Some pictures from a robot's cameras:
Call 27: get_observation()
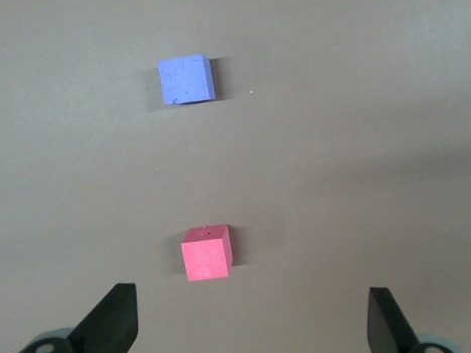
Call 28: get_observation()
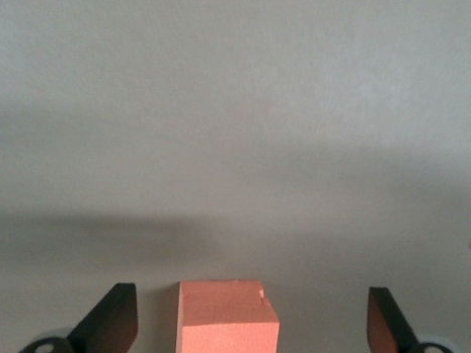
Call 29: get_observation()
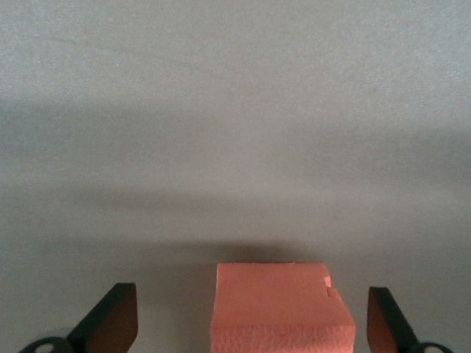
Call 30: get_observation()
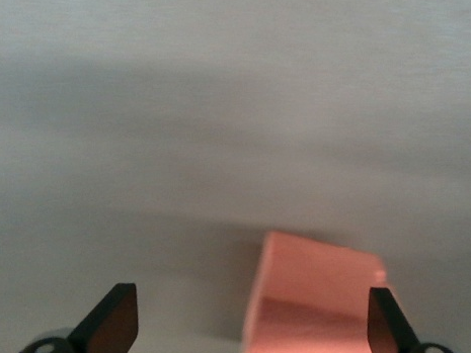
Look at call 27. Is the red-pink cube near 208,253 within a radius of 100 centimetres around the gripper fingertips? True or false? True
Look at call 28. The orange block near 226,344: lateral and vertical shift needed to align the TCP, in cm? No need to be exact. left: 2 and down: 5
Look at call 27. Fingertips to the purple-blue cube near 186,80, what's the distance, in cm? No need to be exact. 41
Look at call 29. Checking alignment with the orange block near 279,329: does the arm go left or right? right
